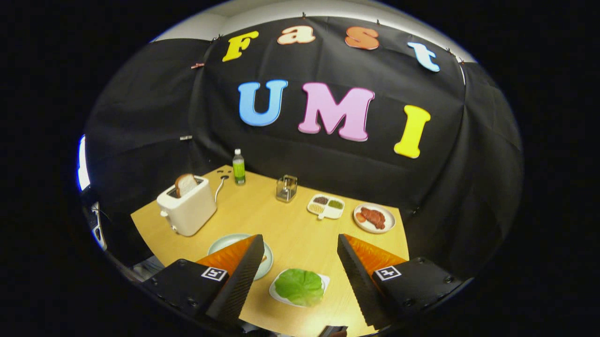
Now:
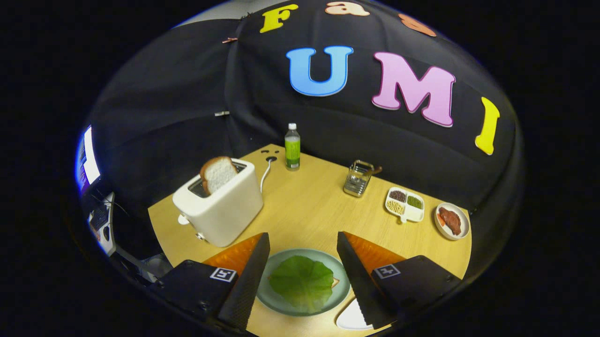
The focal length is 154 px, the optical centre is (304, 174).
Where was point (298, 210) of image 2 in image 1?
[241, 212]
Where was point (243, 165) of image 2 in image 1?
[201, 180]
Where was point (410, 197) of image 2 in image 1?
[332, 200]
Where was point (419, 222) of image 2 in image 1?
[338, 219]
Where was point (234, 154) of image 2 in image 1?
[195, 173]
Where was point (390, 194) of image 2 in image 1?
[313, 199]
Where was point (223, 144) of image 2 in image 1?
[187, 165]
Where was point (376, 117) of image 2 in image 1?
[303, 139]
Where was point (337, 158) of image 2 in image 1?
[274, 174]
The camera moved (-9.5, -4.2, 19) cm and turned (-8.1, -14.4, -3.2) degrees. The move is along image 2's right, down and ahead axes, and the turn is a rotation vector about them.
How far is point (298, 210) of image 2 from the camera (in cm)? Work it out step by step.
Match in image 1: (241, 212)
Lens distortion: too large to triangulate
Depth: about 44.9 cm
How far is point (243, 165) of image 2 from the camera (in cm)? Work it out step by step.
Match in image 1: (201, 180)
Lens distortion: too large to triangulate
Depth: about 36.4 cm
